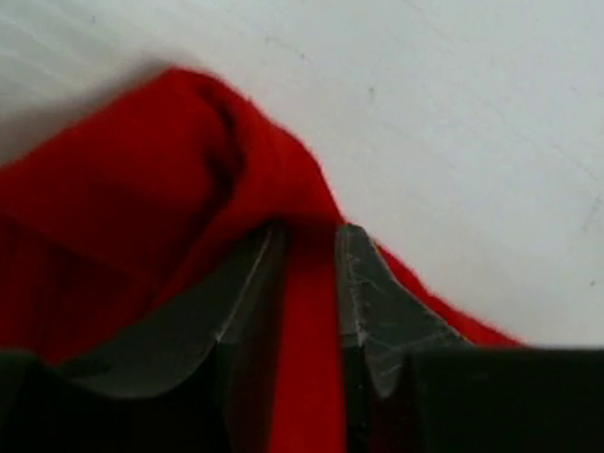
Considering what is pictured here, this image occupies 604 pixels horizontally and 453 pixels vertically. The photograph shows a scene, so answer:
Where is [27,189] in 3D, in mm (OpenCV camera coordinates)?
(-47, -6, 122)

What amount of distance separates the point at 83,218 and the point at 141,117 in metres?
0.02

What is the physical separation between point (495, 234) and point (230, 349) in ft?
0.43

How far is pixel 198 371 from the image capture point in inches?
2.94

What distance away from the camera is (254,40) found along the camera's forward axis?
134mm

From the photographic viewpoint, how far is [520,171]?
0.632ft

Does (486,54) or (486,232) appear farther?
(486,232)

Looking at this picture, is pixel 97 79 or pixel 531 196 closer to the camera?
pixel 97 79

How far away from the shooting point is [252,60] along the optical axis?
5.34 inches

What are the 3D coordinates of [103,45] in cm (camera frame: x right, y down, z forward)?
(-3.4, -3.1, 12.0)

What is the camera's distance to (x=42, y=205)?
0.12 m

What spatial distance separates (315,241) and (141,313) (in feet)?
0.13

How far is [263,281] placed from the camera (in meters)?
0.11

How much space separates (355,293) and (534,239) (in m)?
0.12

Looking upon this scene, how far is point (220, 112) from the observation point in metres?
0.13

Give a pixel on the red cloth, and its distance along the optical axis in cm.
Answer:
(97, 223), 13.1 cm

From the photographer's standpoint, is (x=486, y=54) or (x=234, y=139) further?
(x=486, y=54)

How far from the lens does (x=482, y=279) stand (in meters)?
0.21
